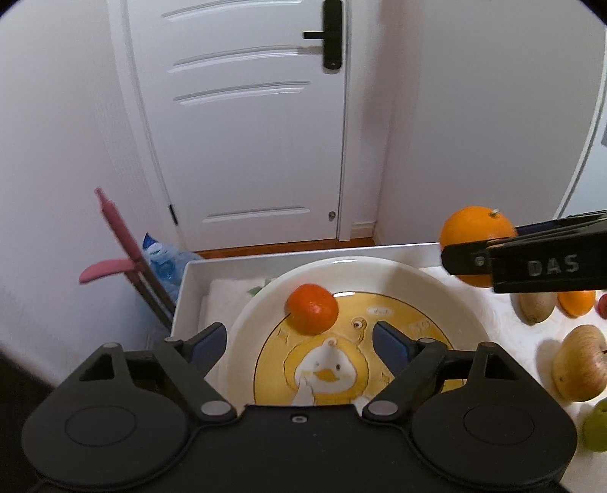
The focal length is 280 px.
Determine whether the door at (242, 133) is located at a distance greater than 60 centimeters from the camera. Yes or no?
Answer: yes
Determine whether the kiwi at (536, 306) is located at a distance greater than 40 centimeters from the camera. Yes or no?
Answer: no
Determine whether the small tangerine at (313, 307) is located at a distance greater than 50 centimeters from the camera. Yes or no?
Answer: no
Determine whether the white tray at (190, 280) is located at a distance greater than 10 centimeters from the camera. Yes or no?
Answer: yes
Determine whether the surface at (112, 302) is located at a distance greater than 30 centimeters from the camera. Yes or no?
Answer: yes
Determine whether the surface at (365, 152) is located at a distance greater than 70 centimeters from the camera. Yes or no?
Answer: yes
